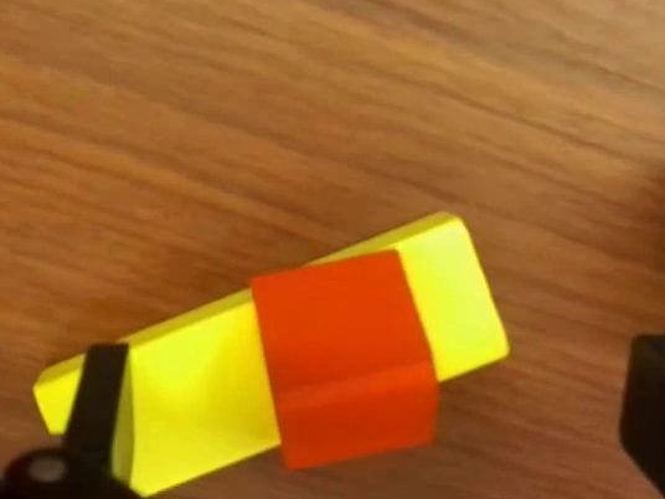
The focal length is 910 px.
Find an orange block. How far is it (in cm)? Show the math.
Position in the image: (352, 377)
Edges: (329, 263), (367, 453)
Size in pixels = √((367 − 329)² + (453 − 263)²) = 194 px
Real size ≈ 3.7 cm
Distance = focal length × real size / size in pixels = 910 × 3.7 / 194 = 17.4 cm
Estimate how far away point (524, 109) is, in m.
0.191
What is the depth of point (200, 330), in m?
0.183
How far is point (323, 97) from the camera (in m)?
0.191
